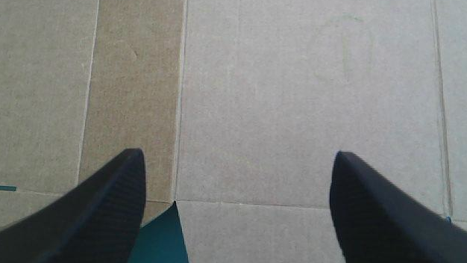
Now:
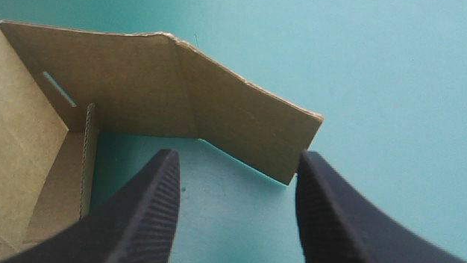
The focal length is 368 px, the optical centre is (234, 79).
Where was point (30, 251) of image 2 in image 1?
on the gripper
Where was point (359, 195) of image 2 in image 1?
on the gripper
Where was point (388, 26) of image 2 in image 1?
out of view
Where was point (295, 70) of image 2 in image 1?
out of view
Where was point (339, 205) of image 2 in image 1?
on the gripper
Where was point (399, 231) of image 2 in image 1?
on the gripper
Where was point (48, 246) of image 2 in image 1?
on the gripper
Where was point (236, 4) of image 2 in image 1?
out of view
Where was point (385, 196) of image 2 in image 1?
out of view
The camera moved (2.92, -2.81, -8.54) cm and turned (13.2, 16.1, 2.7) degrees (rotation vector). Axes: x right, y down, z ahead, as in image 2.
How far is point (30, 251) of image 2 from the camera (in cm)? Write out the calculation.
Match in image 1: it moves with the camera, so can't triangulate
Estimated depth ~ 6.6 cm
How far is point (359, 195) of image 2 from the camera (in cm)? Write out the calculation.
Match in image 1: it moves with the camera, so can't triangulate
Estimated depth ~ 9.2 cm
